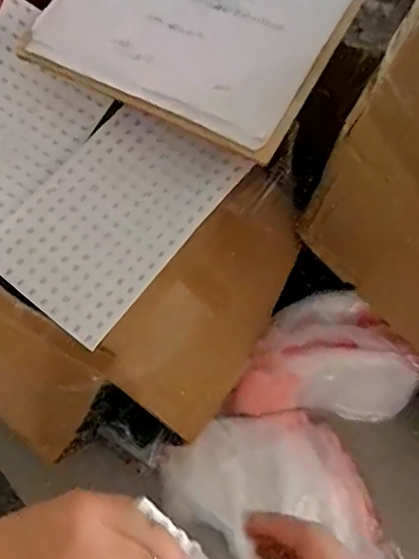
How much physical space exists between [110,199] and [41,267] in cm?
8.0

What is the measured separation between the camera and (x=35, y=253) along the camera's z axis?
447mm

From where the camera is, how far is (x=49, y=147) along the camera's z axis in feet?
1.600

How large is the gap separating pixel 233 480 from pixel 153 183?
29.1cm

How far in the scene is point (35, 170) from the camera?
0.481m

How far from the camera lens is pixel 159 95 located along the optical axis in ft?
1.549

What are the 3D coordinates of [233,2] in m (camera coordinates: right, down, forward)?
(0.020, -0.234, 0.505)

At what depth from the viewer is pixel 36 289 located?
0.436 metres

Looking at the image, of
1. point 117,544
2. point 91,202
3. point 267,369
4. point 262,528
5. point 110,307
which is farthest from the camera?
point 267,369

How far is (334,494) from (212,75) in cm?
39.7

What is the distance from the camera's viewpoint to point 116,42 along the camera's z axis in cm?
47.9

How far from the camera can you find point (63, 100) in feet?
1.644

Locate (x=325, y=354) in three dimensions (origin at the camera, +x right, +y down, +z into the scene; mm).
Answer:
(107, 70, 566)

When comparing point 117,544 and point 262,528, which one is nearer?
point 117,544

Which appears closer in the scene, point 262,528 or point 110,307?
point 262,528

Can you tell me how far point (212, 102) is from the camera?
476 millimetres

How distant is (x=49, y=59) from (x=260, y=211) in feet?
0.689

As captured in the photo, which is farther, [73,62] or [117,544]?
[73,62]

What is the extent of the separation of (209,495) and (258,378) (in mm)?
119

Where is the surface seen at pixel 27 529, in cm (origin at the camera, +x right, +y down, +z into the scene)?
(-10.7, 14.6, 33.8)

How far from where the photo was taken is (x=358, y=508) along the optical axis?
580 millimetres

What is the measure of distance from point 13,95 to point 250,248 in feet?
0.797

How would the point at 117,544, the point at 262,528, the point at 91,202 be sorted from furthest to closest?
the point at 91,202 → the point at 262,528 → the point at 117,544
